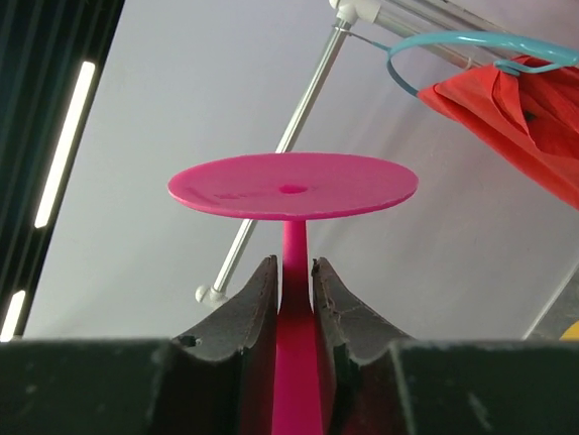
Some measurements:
how far away is the spot at (23, 247) from the camera in this shot
I need it in m. -> approx. 2.724 m
Next, the distance between the spot at (220, 156) and the spot at (354, 267). I need it in m. -> approx. 0.341 m
depth of the spot at (402, 433)
I need it in m. -> approx. 0.035 m
From this vantage point, how far off is the spot at (220, 156)? I need it in m. -> approx. 0.752 m
Find the depth of the spot at (117, 201). I need it in m. -> approx. 0.796 m
Work out how far the spot at (345, 117) is from the camera's viewpoint. I need it in m. -> approx. 0.715 m
